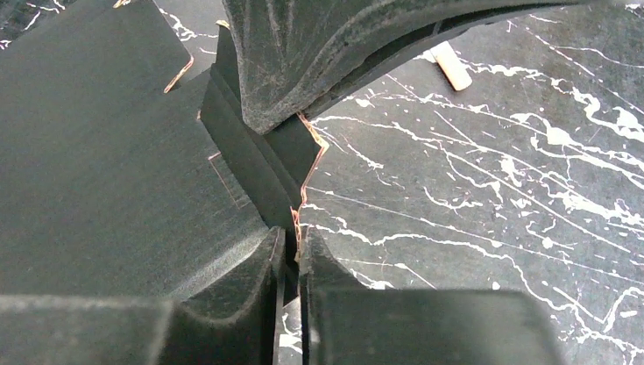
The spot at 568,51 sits 302mm from the camera.
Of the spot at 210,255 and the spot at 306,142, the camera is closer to the spot at 306,142.
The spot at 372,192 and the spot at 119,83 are 175mm apart.
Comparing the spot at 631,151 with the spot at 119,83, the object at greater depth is the spot at 631,151.
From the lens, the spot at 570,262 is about 249mm away.
